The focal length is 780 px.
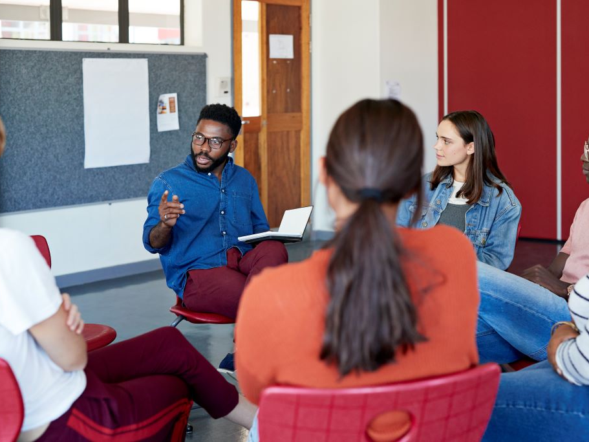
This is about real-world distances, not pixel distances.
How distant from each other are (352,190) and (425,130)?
5461 millimetres

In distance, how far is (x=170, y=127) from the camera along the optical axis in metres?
5.27

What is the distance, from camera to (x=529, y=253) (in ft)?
19.1

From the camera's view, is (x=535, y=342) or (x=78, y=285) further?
(x=78, y=285)

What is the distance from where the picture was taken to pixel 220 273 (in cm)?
281

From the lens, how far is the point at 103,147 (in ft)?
16.2

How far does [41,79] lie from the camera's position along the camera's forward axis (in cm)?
458

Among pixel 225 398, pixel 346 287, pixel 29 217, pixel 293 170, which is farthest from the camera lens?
pixel 293 170

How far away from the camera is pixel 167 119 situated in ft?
17.2

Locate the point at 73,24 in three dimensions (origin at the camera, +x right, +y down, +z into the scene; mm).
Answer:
(-1359, -1208, 4790)

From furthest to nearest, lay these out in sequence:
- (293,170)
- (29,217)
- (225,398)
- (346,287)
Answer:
(293,170) → (29,217) → (225,398) → (346,287)

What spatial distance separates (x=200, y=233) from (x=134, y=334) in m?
1.09

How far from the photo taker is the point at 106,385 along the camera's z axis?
1584mm

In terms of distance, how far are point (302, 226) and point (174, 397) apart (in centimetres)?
114

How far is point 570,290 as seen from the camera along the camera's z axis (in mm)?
2383

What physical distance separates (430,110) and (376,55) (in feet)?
2.86

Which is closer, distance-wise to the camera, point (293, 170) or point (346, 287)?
point (346, 287)

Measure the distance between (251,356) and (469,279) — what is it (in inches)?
15.0

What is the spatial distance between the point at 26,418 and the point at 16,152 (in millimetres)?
3372

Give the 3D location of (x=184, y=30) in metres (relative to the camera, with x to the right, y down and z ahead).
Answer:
(-0.78, -1.34, 5.50)

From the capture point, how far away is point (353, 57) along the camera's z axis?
6217 millimetres

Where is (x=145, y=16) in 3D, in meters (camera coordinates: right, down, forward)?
(-1.00, -1.36, 5.20)
